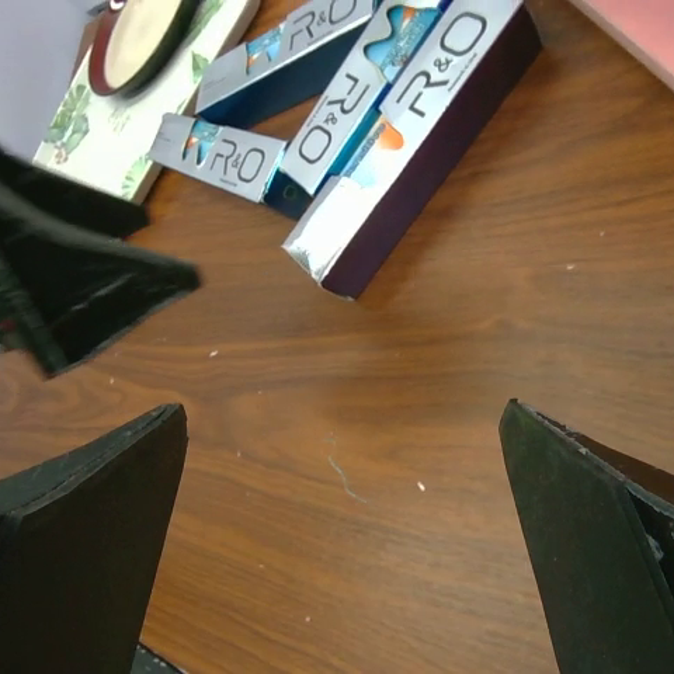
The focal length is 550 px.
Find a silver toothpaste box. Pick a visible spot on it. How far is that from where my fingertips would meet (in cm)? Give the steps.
Where the fingertips would meet: at (341, 412), depth ≈ 14.9 cm
Silver toothpaste box: at (480, 48), depth ≈ 29.2 cm
Forward = object depth - fingertip depth = 29.2 - 14.9 = 14.3 cm
Right of the fingertips ≈ 7.3 cm
Down from the fingertips ≈ -17.7 cm
Straight-line distance = sqrt(forward^2 + right^2 + down^2) = sqrt(14.3^2 + 7.3^2 + (-17.7)^2) = 23.9 cm
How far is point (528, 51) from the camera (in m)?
0.310
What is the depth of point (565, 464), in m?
0.105
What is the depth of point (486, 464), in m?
0.283
